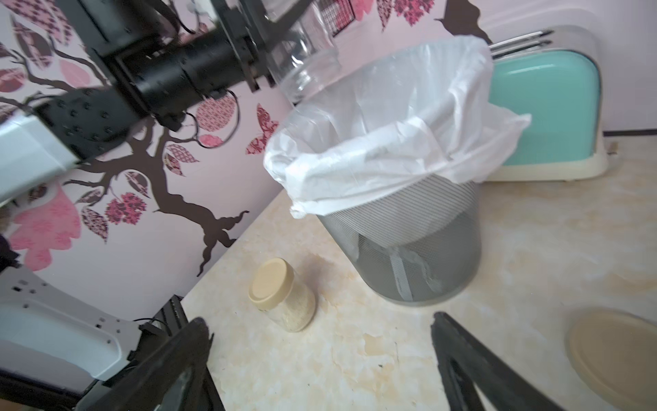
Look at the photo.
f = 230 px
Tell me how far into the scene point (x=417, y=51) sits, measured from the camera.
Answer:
316 mm
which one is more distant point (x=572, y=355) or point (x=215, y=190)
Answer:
point (x=215, y=190)
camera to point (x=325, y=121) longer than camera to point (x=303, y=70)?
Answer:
yes
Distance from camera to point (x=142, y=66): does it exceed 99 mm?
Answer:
yes
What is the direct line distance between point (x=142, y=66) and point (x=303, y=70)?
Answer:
164 mm
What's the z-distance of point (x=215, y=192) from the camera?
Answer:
768 mm
